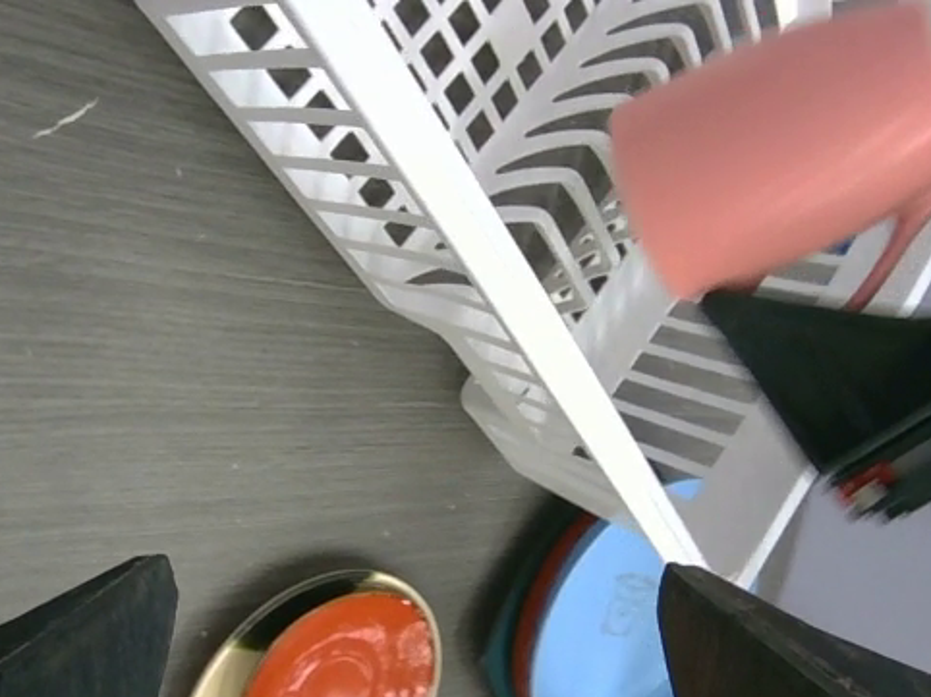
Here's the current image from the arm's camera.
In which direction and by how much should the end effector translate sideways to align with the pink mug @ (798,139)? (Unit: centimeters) Right by 12.5 cm
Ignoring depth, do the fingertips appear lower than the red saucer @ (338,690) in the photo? No
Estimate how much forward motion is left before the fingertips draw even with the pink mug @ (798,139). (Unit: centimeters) 17.2 cm
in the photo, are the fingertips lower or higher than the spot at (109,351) Lower
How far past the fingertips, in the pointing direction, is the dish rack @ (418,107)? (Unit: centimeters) 11.3 cm
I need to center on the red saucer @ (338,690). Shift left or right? Left
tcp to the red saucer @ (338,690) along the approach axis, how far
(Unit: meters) 0.100 m
